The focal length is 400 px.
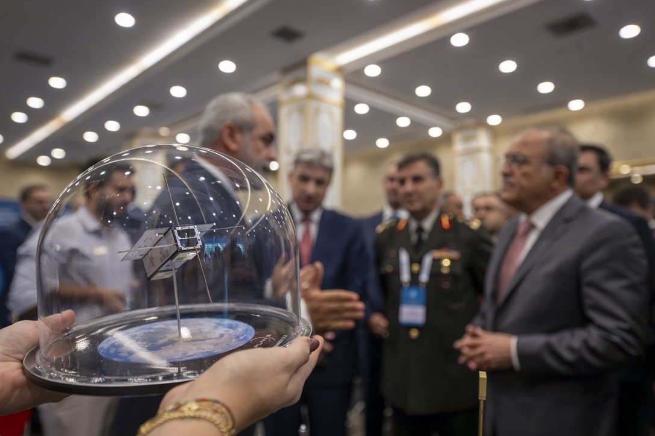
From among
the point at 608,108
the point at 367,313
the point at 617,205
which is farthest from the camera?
the point at 367,313

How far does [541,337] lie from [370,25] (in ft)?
4.93

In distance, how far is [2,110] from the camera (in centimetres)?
100

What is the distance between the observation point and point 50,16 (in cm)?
95

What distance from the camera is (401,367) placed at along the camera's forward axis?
6.79ft

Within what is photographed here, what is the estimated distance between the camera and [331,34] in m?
2.39

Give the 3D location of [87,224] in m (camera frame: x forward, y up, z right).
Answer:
(0.86, -0.01, -0.51)

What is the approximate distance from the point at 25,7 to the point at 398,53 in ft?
10.2

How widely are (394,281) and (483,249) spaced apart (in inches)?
20.4

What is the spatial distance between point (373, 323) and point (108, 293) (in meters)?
1.72

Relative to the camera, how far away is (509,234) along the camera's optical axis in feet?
5.20

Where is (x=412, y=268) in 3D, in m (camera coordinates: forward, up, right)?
(2.17, -0.27, 0.46)

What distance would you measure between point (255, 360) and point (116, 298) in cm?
44

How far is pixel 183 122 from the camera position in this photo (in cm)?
206

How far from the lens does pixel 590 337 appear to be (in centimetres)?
118

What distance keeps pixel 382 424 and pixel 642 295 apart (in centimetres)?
191

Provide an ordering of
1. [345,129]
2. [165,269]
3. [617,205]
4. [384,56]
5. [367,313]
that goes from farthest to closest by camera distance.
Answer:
[345,129] > [384,56] > [367,313] > [617,205] > [165,269]

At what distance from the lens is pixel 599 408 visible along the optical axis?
115 cm

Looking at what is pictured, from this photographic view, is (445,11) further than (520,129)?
Yes

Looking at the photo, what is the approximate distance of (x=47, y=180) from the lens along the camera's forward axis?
108cm

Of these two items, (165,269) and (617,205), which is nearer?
(165,269)

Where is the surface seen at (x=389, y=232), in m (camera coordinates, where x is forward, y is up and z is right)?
(2.50, -0.09, 0.38)

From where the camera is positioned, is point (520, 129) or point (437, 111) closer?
point (520, 129)
